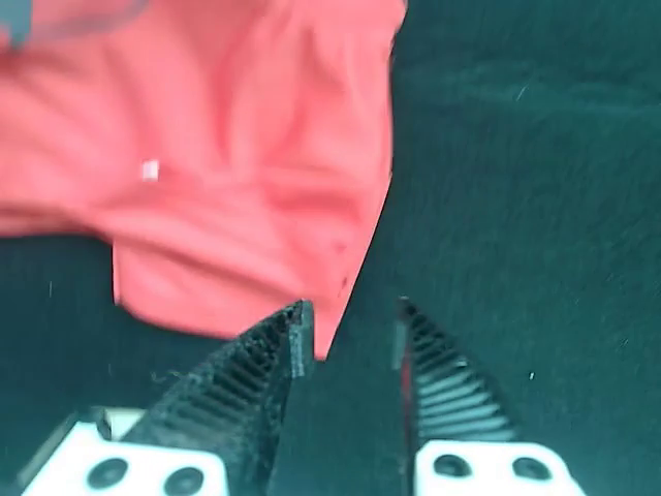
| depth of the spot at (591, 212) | 25 cm. |
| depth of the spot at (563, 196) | 25 cm. |
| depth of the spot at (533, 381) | 27 cm. |
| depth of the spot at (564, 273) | 26 cm. |
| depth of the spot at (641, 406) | 29 cm. |
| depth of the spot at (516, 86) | 23 cm. |
